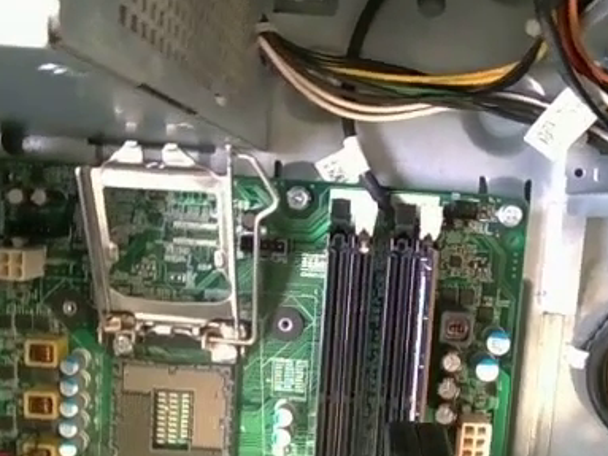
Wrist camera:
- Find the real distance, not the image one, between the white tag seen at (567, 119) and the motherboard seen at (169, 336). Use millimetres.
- 148 mm
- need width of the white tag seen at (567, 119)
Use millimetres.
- 13 mm
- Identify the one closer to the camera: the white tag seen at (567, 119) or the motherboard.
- the white tag
